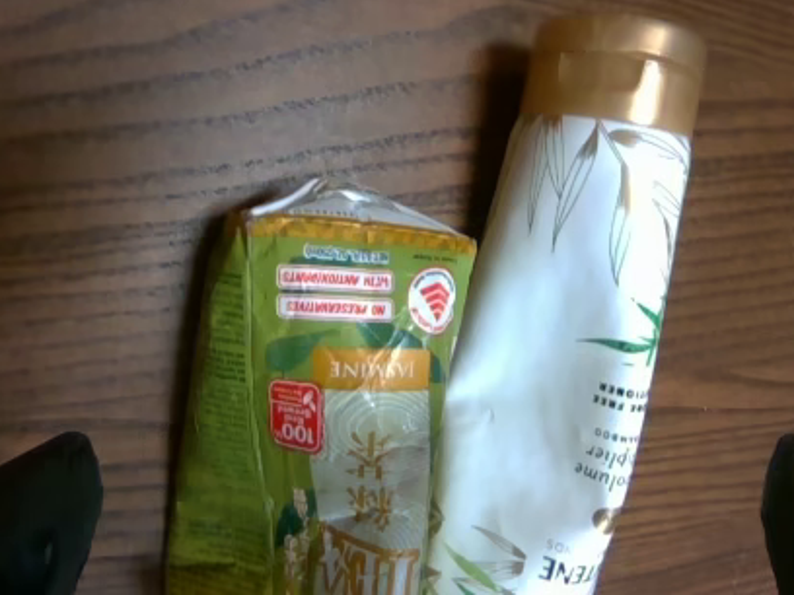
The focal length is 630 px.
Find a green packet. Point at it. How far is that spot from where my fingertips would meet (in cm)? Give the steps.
Where the fingertips would meet: at (415, 470), depth: about 9.5 cm
Green packet: at (337, 282), depth: about 13.1 cm
Ahead = object depth - fingertip depth = 13.1 - 9.5 = 3.6 cm
Right of the fingertips: about -1.6 cm
Down from the fingertips: about -2.6 cm
Straight-line distance = sqrt(ahead^2 + right^2 + down^2) = sqrt(3.6^2 + (-1.6)^2 + (-2.6)^2) = 4.7 cm
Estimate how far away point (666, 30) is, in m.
0.161
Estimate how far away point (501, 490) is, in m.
0.165
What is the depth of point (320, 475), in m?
0.133
